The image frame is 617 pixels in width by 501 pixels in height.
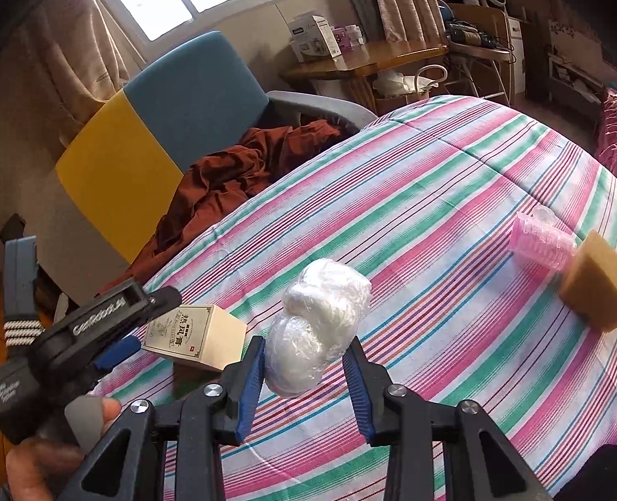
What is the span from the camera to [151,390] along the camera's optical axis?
0.218 metres

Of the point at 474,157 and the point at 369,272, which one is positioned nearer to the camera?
the point at 369,272

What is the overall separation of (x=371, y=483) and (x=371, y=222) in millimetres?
234

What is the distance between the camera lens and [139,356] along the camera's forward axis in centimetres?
25.5

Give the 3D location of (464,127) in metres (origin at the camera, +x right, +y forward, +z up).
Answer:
(0.239, 0.299, 0.196)

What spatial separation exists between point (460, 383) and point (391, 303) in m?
0.087

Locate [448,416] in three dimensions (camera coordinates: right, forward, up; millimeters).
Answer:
(48, 60, -54)

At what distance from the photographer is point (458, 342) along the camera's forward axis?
15.3 centimetres

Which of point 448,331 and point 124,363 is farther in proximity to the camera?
point 124,363

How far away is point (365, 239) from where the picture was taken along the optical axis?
242 millimetres

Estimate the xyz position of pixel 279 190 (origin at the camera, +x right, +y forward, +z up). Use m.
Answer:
(-0.039, 0.341, 0.084)

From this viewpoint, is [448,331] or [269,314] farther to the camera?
[269,314]

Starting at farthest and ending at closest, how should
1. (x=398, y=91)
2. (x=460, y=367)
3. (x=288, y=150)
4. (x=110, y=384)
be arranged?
(x=398, y=91) → (x=288, y=150) → (x=110, y=384) → (x=460, y=367)

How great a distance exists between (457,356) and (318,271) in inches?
5.12

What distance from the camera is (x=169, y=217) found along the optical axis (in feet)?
1.500

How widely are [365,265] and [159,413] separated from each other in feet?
0.652

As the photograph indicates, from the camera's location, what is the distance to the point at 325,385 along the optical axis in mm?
172

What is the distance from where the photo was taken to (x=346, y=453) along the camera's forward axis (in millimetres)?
133

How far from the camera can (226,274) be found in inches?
11.15

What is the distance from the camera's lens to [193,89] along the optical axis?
614 millimetres

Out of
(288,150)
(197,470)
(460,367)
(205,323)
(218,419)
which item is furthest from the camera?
(288,150)

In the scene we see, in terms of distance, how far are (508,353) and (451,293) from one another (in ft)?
0.230

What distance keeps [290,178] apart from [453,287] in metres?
0.262
